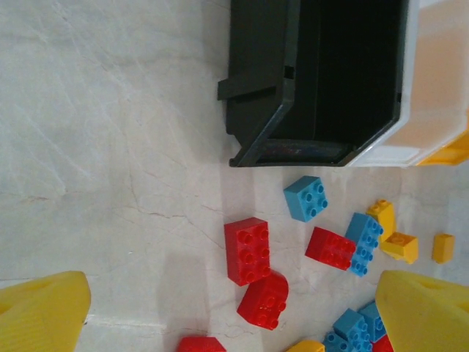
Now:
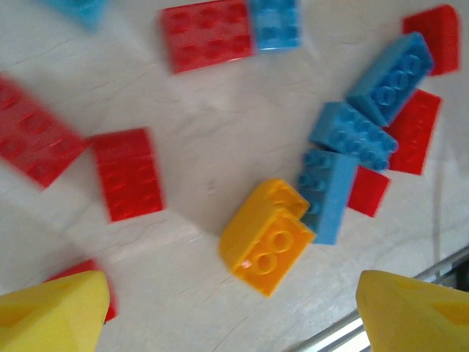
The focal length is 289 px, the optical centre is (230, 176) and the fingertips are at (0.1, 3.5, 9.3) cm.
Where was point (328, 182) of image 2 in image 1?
out of view
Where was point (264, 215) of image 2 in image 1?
out of view
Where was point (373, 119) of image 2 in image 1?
[371, 335]
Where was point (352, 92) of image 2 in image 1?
[364, 311]
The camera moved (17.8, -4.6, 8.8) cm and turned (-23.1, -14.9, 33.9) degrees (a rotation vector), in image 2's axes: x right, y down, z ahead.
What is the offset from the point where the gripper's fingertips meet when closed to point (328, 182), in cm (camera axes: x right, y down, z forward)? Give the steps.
In image 1: out of view, so can't triangulate
Estimated depth ≈ 19.2 cm
Right of the camera = (x - centre x) * depth / focal length = (328 - 230) * 19.2 / 289 = 6.5 cm
Down from the camera = (y - centre y) * depth / focal length = (182 - 176) * 19.2 / 289 = 0.4 cm
From the fingertips = (right, down, depth) - fingertips = (6.5, 0.4, 19.2) - (0.1, 3.5, 9.3) = (6.4, -3.1, 9.9) cm
Between the fingers? no
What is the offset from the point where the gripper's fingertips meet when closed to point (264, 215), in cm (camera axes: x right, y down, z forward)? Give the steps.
In image 1: out of view, so can't triangulate
Estimated depth ≈ 17.1 cm
Right of the camera = (x - centre x) * depth / focal length = (264 - 230) * 17.1 / 289 = 2.0 cm
Down from the camera = (y - centre y) * depth / focal length = (215 - 176) * 17.1 / 289 = 2.3 cm
From the fingertips = (right, down, depth) - fingertips = (2.0, 2.3, 17.1) - (0.1, 3.5, 9.3) = (1.9, -1.2, 7.8) cm
Between the fingers? no
